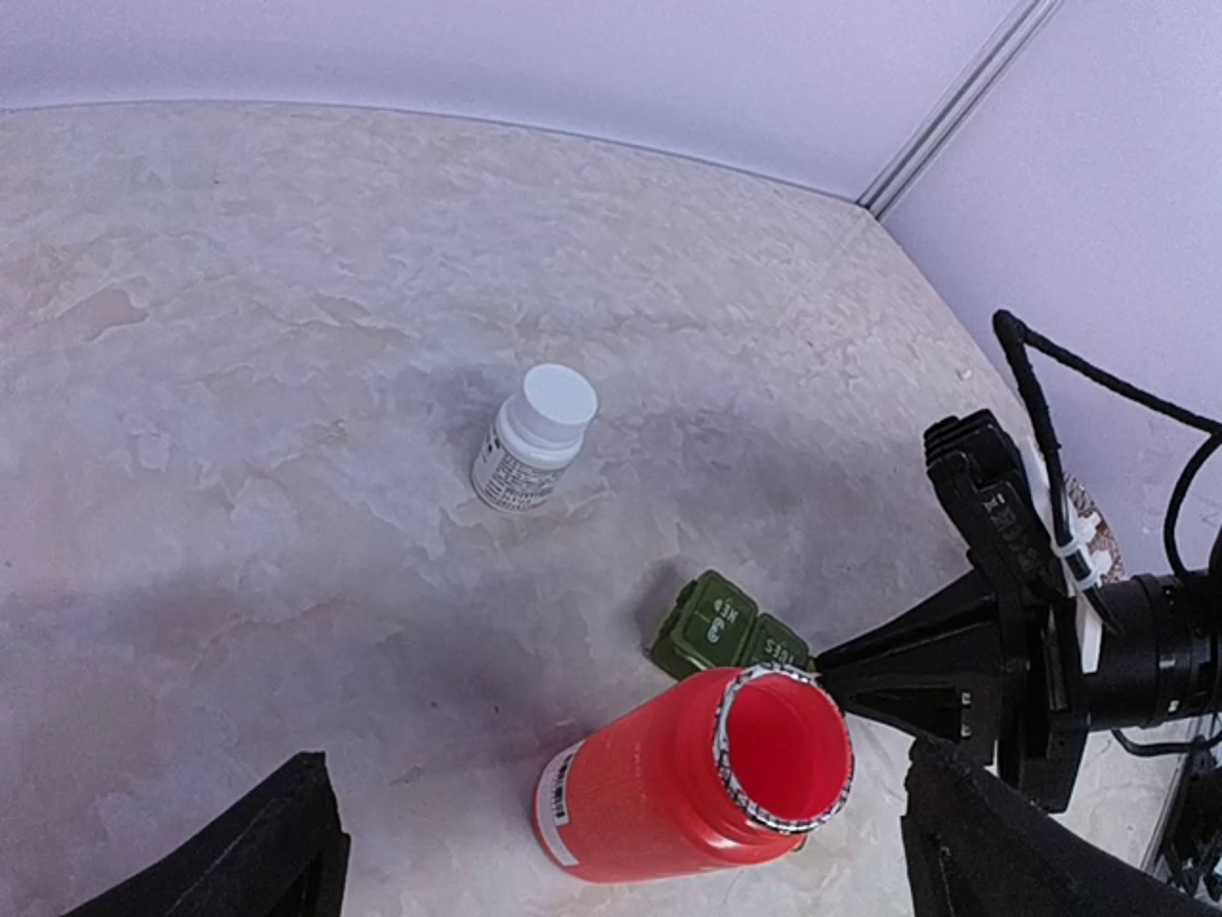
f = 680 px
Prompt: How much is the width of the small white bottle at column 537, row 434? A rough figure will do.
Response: 3 cm

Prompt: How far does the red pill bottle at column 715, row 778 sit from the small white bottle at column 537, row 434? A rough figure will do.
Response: 14 cm

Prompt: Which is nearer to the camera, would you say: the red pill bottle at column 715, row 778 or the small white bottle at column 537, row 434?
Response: the red pill bottle

